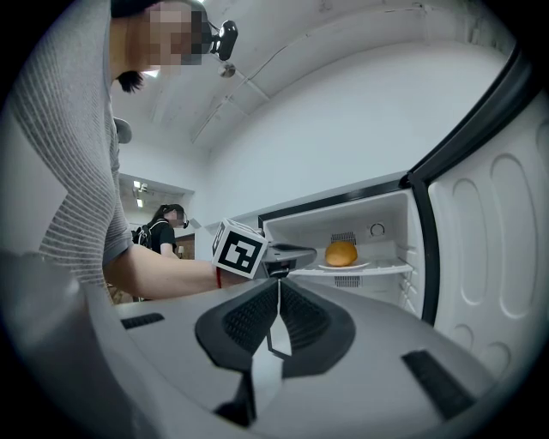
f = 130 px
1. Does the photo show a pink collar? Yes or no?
No
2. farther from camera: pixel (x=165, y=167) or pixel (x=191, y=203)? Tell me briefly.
Pixel (x=191, y=203), it's more distant.
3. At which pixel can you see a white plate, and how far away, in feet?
(x=343, y=267), 1.0 feet
